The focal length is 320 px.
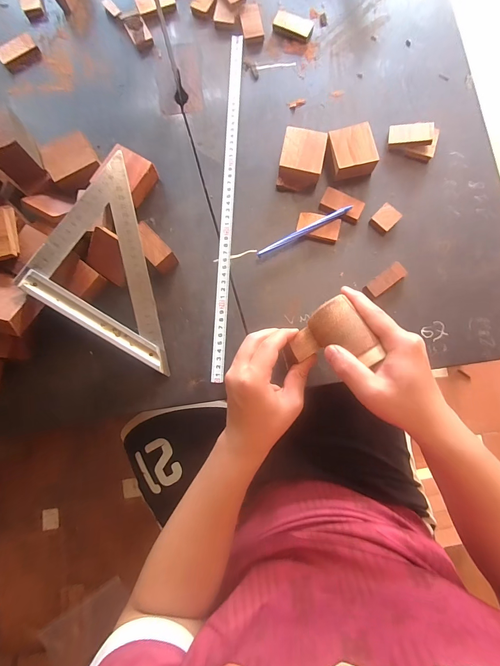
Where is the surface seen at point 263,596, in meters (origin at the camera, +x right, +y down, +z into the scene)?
(0.015, 0.290, 0.337)

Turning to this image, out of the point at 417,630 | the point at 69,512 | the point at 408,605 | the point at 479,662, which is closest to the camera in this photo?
the point at 479,662

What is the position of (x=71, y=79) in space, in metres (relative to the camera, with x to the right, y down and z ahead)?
(-0.253, -0.360, 0.464)

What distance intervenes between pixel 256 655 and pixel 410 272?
436 mm

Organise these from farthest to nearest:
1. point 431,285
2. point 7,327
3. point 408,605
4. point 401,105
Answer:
point 401,105, point 431,285, point 7,327, point 408,605

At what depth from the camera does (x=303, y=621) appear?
0.968ft

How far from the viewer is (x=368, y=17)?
0.479 meters

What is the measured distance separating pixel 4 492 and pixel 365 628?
1.388 m

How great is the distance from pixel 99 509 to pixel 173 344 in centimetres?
113.0

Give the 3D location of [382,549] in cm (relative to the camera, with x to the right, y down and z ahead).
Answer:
(15.2, 24.9, 35.2)

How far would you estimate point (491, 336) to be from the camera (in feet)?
1.295

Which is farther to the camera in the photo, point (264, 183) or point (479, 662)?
point (264, 183)

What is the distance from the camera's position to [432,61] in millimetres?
463

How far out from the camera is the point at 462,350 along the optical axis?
0.394m

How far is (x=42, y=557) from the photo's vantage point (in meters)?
1.163

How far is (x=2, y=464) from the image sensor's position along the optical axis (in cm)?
117.5

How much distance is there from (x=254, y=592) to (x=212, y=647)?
0.063 metres

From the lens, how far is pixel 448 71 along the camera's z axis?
1.506 ft

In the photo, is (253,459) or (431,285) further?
(431,285)

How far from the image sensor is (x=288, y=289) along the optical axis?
16.18 inches

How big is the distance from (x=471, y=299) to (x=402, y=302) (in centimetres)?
9.0

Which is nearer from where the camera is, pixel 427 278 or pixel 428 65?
pixel 427 278

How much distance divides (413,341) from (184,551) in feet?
1.033
